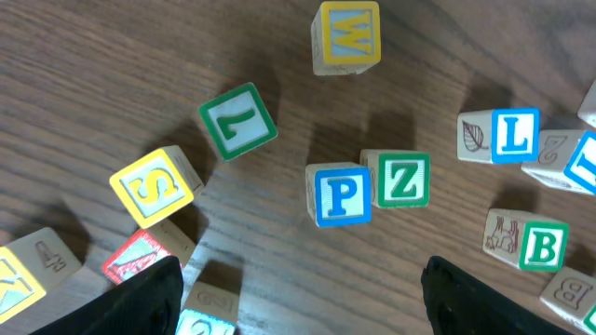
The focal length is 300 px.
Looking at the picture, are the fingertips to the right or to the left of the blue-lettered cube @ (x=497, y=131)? left
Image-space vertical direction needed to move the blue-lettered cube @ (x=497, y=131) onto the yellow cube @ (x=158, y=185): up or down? down
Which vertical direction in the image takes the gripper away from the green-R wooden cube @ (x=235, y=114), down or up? down
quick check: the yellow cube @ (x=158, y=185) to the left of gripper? yes
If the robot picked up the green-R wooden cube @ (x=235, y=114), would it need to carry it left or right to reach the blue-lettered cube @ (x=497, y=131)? right
